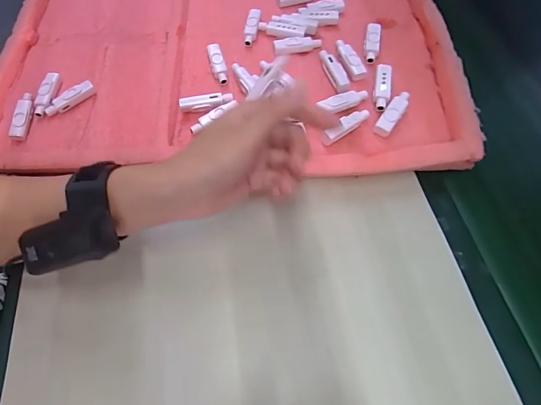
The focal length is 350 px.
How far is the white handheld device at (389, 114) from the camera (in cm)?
35.1
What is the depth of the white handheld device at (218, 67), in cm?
40.3
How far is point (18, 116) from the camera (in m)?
0.370
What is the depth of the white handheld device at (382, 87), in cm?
36.7
